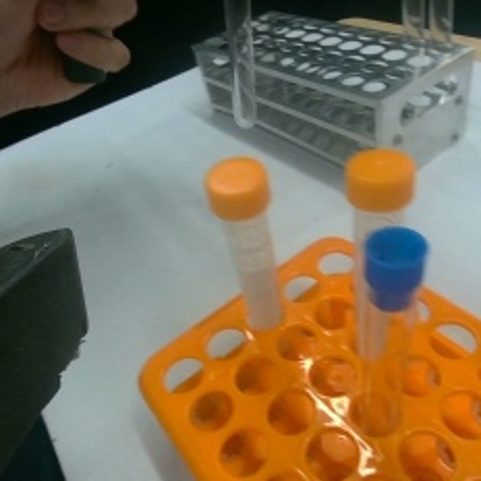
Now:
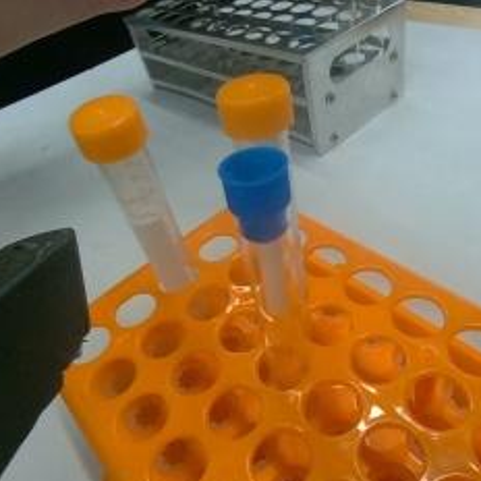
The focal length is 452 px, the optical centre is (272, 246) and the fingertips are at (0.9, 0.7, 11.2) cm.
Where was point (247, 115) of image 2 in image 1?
[376, 191]
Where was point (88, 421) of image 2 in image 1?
[188, 450]
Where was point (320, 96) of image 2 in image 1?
[389, 138]
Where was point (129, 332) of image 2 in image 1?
[222, 366]
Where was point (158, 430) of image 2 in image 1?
[247, 459]
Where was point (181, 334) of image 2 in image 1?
[271, 371]
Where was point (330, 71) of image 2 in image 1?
[401, 115]
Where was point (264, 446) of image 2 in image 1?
out of view
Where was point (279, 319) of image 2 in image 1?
[372, 368]
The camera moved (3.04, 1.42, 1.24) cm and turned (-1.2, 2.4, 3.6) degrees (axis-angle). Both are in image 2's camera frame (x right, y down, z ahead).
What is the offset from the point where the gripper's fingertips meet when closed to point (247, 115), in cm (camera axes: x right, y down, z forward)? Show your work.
Same point in image 1: (376, 191)
Lens distortion: small
With the camera's turn undone = (376, 191) rotated by (1.2, -2.4, -3.6) degrees = (353, 176)
Disparity in x = 353 - 247 = 106 px
Pixels from centre = 353 - 272 = 81 px
Depth = (focal length * move right - pixels from centre * move ahead) / disparity = (452 * 3.04 - 81 * 1.24) / 106 = (1374.08 - 100.44) / 106 = 1273.64 / 106 = 12.0 cm
Right of the camera = (x - centre x) * depth / focal length = (247 - 272) * 12.0 / 452 = -0.7 cm
Down from the camera = (y - centre y) * depth / focal length = (115 - 246) * 12.0 / 452 = -3.5 cm
From the fingertips = (right, down, depth) - fingertips = (-0.7, -3.5, 12.0) - (0.9, 0.7, 11.2) = (-1.6, -4.2, 0.8) cm
Would the fingertips close on that exact spot? no
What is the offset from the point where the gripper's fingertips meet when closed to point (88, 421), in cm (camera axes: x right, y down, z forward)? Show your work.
Same point in image 1: (188, 450)
Lens distortion: small
With the camera's turn undone = (188, 450) rotated by (1.2, -2.4, -3.6) degrees = (182, 446)
Disparity in x = 182 - 88 = 94 px
Pixels from centre = 182 - 272 = -90 px
Depth = (focal length * move right - pixels from centre * move ahead) / disparity = (452 * 3.04 - (-90) * 1.24) / 94 = (1374.08 - (-111.6)) / 94 = 1485.68 / 94 = 15.8 cm
Right of the camera = (x - centre x) * depth / focal length = (88 - 272) * 15.8 / 452 = -6.4 cm
Down from the camera = (y - centre y) * depth / focal length = (421 - 246) * 15.8 / 452 = 6.1 cm
From the fingertips = (right, down, depth) - fingertips = (-6.4, 6.1, 15.8) - (0.9, 0.7, 11.2) = (-7.3, 5.4, 4.6) cm
Would the fingertips close on that exact spot? no
